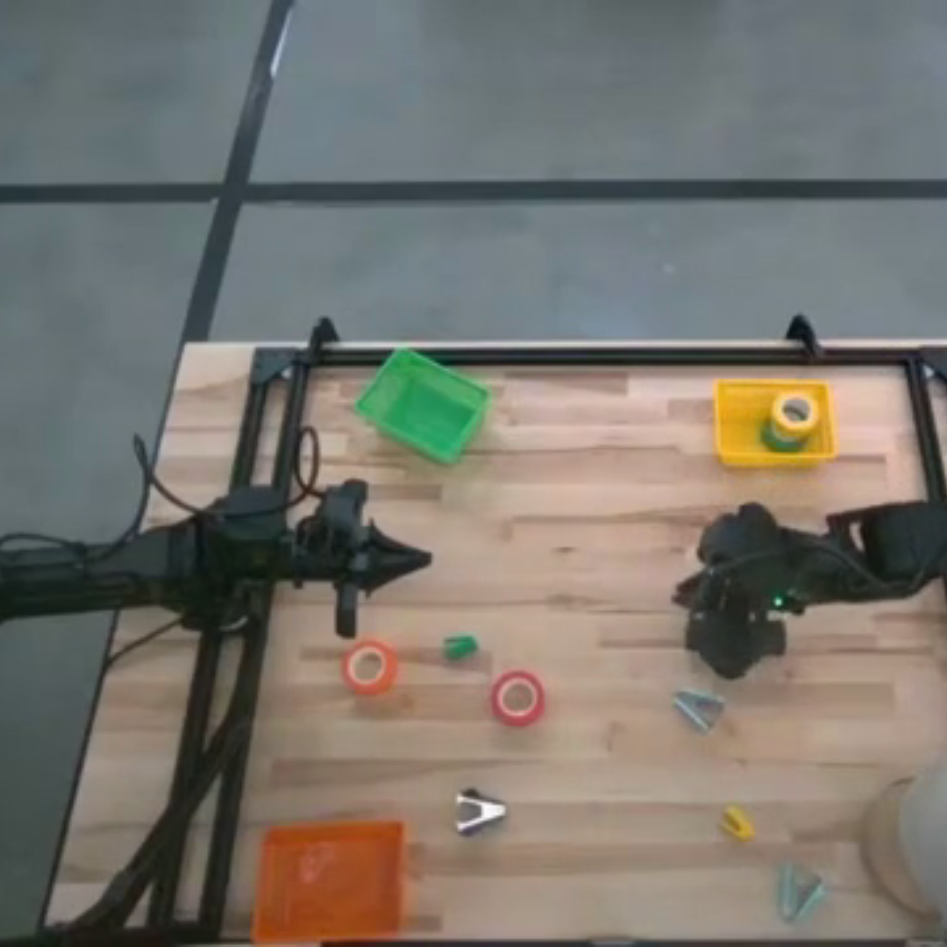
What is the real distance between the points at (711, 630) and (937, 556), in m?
0.213
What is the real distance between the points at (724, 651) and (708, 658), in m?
0.021
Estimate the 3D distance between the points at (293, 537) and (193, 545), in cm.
9.7
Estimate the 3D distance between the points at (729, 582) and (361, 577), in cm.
39.3
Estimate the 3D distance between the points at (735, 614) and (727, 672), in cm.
5.7
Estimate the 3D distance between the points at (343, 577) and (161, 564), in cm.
17.8
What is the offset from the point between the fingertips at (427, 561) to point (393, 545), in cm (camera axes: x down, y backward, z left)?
-1.9, 1.4, 3.6
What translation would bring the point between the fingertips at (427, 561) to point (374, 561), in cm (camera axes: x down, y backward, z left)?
-0.5, 4.9, 4.8
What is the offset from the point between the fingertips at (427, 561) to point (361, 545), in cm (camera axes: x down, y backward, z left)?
-2.0, 2.0, 6.9
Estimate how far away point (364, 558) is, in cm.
90.8
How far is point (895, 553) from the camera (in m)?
0.726
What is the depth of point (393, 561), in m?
0.925
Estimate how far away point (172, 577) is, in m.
0.841
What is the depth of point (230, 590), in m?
0.920
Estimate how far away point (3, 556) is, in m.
0.807
